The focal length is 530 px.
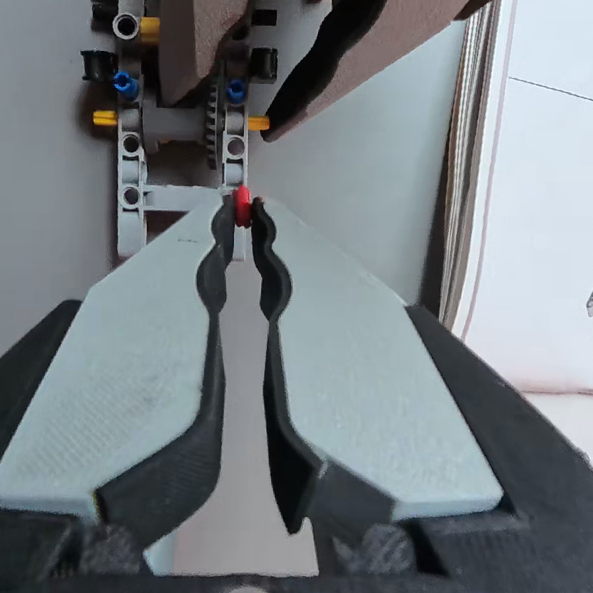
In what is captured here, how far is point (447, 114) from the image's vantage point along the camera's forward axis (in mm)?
202

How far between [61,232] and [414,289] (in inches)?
5.29

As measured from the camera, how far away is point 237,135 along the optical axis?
16.0cm

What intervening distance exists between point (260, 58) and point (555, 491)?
128mm

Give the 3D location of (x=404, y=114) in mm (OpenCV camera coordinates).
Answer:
(39, -68, 197)

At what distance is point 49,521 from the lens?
6.2 centimetres

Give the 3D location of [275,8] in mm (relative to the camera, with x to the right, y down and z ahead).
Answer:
(-8, -97, 171)

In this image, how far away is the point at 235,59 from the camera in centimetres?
15.2

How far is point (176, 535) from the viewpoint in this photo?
21.1 centimetres

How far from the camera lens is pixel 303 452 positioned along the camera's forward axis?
2.85 inches

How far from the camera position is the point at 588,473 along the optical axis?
0.074 meters

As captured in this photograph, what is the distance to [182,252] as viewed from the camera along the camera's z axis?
0.352 feet

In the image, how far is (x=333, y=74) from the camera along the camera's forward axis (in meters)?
0.141

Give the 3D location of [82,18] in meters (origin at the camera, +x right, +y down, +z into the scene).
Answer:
(-0.067, -0.087, 0.154)
